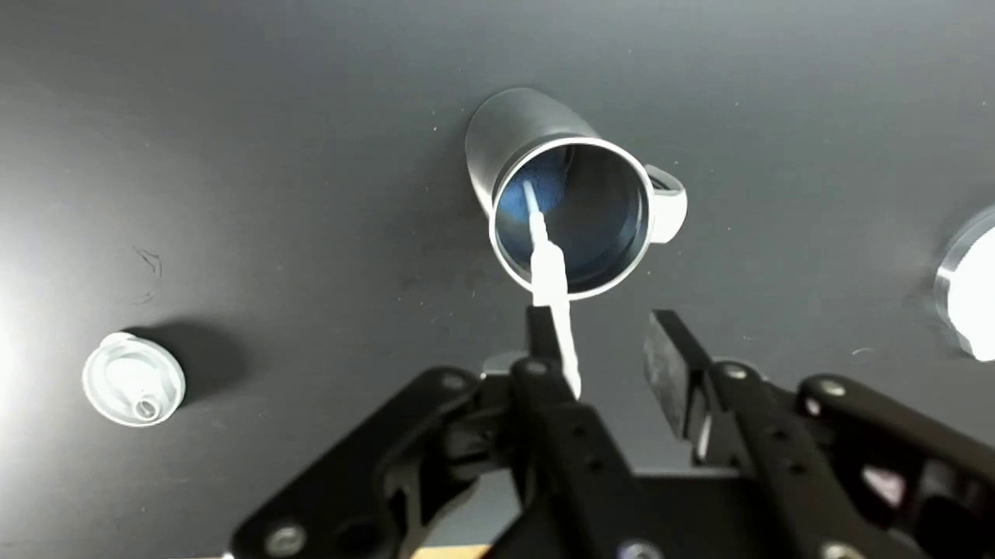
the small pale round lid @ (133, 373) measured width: 4 in.
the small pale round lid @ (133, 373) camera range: 21 in.
